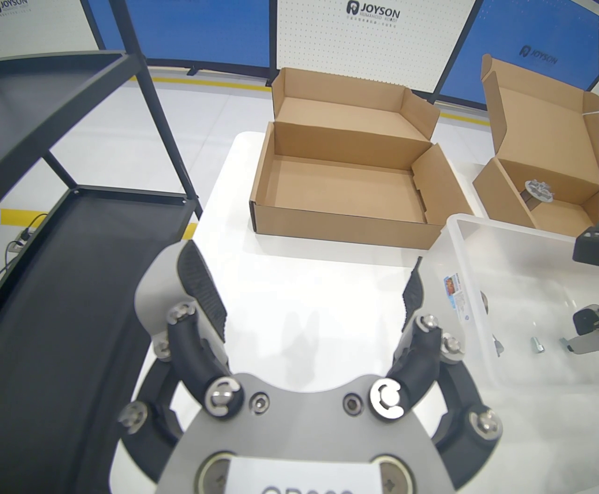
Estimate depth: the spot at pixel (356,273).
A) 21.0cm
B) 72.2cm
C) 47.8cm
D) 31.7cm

D

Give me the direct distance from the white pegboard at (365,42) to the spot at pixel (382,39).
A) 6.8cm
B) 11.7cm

B

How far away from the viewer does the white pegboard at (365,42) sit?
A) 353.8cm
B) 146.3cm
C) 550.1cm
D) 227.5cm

B

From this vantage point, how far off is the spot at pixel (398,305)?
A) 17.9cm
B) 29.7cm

B

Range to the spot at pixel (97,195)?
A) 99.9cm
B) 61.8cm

B

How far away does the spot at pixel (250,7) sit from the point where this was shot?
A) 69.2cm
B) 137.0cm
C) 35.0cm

B

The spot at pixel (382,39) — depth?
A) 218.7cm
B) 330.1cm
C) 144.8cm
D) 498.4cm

C

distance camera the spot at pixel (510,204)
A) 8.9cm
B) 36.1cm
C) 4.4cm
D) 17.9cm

B

